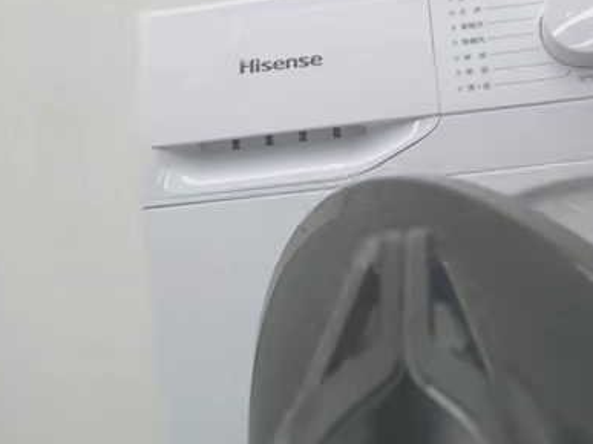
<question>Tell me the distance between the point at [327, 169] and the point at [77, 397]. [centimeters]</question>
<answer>82.2</answer>
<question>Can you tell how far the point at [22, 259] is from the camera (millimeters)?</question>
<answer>1189</answer>
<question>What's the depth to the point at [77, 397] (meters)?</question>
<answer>1.180</answer>
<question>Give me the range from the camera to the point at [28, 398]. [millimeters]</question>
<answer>1197</answer>
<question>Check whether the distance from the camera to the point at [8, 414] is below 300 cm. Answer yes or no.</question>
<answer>yes</answer>
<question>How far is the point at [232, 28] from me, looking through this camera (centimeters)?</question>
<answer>51.6</answer>
